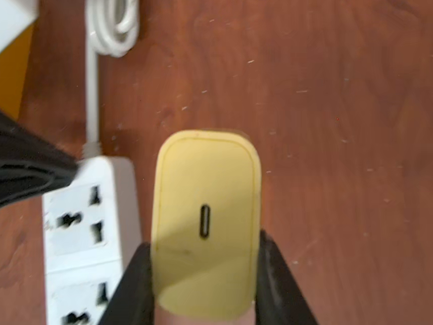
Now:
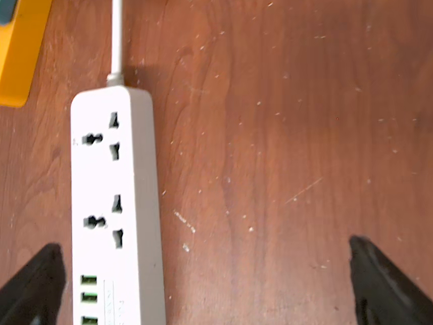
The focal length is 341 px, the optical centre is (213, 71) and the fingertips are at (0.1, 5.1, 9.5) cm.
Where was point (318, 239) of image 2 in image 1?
[324, 304]
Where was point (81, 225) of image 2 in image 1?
out of view
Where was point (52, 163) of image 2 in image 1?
[16, 251]
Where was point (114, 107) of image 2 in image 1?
[95, 181]
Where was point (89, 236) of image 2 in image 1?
out of view
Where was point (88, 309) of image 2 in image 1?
out of view
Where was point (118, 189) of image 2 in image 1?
[103, 276]
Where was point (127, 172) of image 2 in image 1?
[112, 254]
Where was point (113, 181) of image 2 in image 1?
[96, 266]
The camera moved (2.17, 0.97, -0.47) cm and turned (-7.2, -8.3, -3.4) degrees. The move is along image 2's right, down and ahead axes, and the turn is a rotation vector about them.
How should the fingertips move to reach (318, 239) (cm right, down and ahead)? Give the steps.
Same point in image 1: (324, 304)
Lens distortion: small
With the camera's turn undone = (324, 304) rotated by (7.2, 8.3, 3.4) degrees = (358, 264)
Parallax in x = 358 - 318 = 40 px
Pixels from centre = 358 - 213 = 145 px
Depth = (focal length * move right - pixels from centre * move ahead) / parallax = (341 * 2.17 - 145 * (-0.47)) / 40 = (739.97 - (-68.15)) / 40 = 808.12 / 40 = 20.2 cm
Right of the camera ~ 6.2 cm
Down from the camera ~ 9.3 cm
Offset = (right, down, depth) - fingertips = (6.2, 9.3, 20.2) - (0.1, 5.1, 9.5) = (6.1, 4.2, 10.7) cm
Between the fingers? no
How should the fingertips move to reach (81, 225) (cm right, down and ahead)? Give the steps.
Same point in image 1: out of view, so can't triangulate
Depth by eye ~ 22.2 cm
Right of the camera ~ -8.6 cm
Down from the camera ~ 9.4 cm
Offset = (right, down, depth) - fingertips = (-8.6, 9.4, 22.2) - (0.1, 5.1, 9.5) = (-8.7, 4.3, 12.7) cm
Between the fingers? no
